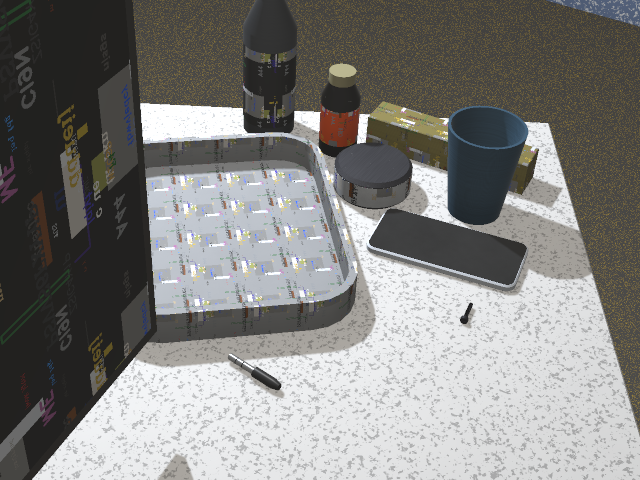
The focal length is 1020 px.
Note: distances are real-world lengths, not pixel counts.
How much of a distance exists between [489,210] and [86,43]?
56.3cm

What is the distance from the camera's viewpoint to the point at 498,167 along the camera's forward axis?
1.027 metres

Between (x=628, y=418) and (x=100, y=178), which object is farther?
(x=628, y=418)

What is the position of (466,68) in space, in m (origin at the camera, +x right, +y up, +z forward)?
(0.437, 0.512, 3.045)

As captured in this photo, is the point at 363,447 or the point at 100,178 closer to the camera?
the point at 100,178

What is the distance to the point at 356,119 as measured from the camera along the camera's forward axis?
3.771ft

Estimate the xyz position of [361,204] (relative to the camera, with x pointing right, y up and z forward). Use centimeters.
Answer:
(4.4, 3.8, 109.0)

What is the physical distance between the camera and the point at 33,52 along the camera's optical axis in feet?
1.866

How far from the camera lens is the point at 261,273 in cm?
100.2

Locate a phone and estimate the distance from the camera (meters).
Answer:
[448,249], 1.036 meters

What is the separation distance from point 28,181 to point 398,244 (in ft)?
1.662

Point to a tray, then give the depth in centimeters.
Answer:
[245,237], 104.4 centimeters

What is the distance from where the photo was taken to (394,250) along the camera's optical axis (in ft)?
3.383

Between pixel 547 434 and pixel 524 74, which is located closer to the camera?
pixel 547 434

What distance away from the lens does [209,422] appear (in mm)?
855

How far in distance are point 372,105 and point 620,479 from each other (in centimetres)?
210.8

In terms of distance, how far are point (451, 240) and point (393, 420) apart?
248 millimetres

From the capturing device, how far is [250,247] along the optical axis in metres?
1.032

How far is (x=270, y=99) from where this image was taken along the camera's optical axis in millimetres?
1159
